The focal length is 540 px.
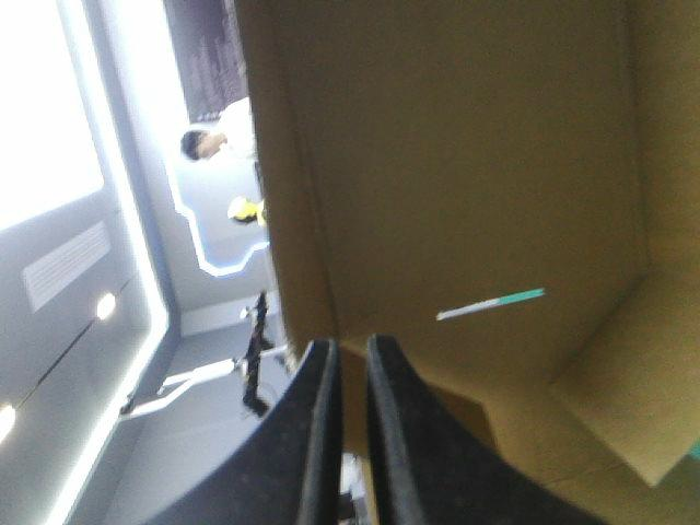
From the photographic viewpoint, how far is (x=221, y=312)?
17.599 ft

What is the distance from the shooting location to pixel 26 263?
9.733 feet

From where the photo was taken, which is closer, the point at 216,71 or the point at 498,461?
the point at 498,461

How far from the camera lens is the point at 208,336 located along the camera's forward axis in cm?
527.7

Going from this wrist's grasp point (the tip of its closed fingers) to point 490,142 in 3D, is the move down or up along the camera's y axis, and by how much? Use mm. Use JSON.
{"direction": "up", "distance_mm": 81}

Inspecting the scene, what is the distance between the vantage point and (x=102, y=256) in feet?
12.699

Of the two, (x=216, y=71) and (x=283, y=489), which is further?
(x=216, y=71)

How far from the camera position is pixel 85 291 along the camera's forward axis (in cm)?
359.2

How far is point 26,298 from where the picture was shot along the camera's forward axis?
2932mm

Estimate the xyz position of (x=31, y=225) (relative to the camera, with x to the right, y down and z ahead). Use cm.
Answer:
(-175.4, -5.5, 305.0)

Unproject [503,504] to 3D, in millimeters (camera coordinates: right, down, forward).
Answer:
(17, 30, 60)

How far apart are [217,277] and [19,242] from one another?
8.039 ft

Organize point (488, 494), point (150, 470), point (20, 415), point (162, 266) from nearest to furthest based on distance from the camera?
point (488, 494)
point (20, 415)
point (150, 470)
point (162, 266)

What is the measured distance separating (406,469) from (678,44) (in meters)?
0.260

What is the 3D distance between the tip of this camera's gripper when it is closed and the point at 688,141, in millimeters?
225

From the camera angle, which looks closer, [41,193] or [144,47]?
[41,193]

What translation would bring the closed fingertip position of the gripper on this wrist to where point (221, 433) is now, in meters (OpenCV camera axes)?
(-0.910, 1.422, 3.866)

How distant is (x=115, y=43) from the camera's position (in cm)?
453.2

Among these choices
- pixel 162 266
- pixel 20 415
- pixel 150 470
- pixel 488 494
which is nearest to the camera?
pixel 488 494

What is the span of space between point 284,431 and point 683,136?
0.261m

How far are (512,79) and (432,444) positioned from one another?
25.1 cm

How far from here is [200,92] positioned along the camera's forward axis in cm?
488.9

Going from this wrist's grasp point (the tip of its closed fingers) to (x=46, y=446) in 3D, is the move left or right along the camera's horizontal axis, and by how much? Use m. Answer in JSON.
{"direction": "left", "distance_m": 1.615}

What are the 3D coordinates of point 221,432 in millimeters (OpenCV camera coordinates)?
(-911, 1449, 3998)

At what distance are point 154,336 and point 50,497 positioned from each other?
1.913 m

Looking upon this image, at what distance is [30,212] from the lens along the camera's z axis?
3031 mm

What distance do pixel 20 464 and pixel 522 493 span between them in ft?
10.855
